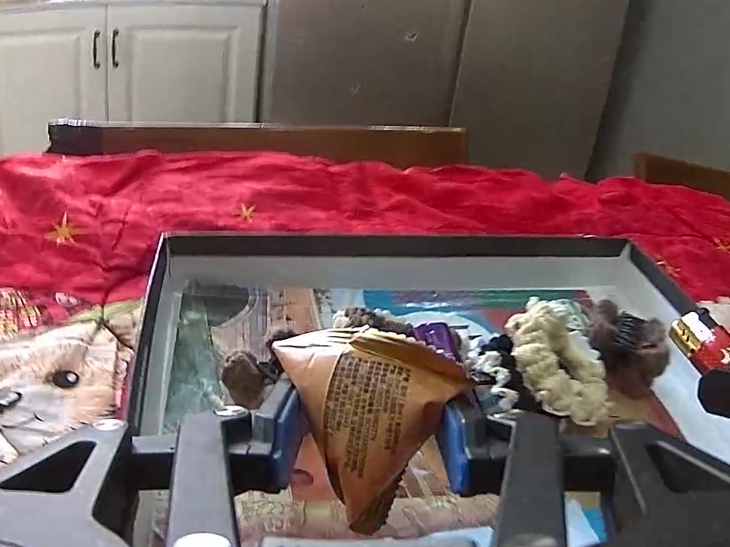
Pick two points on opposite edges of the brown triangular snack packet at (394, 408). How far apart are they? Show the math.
Actual span ~ 4.2 cm
Endpoints: (314, 442), (468, 377)
Apparent span = sqrt((468 - 314)**2 + (442 - 377)**2) = 167 px
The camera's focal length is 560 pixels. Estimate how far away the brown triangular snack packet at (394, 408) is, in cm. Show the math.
Distance from the camera = focal length * actual span / apparent span = 560 * 4.2 / 167 = 14.1 cm
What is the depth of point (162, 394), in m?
0.244
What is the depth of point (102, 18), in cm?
137.9
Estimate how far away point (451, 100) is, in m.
1.355
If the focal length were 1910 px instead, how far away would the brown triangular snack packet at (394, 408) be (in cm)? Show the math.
Distance from the camera = focal length * actual span / apparent span = 1910 * 4.2 / 167 = 48.0 cm
